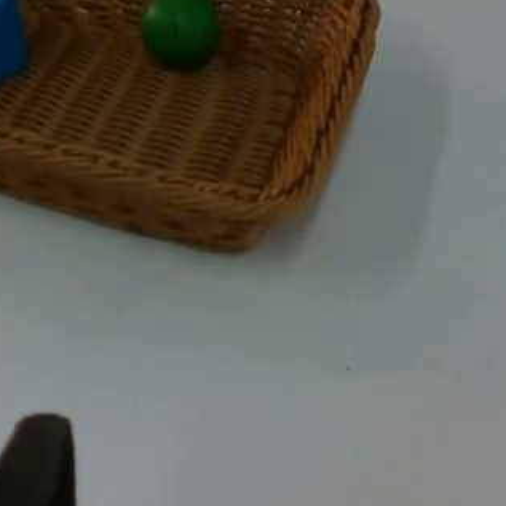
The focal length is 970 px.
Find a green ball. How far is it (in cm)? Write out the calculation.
Pixel: (182, 16)
Edges: (142, 27), (219, 27)
Size in pixels = 219 - 142 = 77 px
Physical size: about 4.2 cm
Distance from the camera = focal length * physical size / size in pixels = 970 * 4.2 / 77 = 52.9 cm
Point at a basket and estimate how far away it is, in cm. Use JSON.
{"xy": [200, 158], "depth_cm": 50.5}
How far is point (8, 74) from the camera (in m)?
0.552
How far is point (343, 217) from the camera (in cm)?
49.6
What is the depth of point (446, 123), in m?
0.537
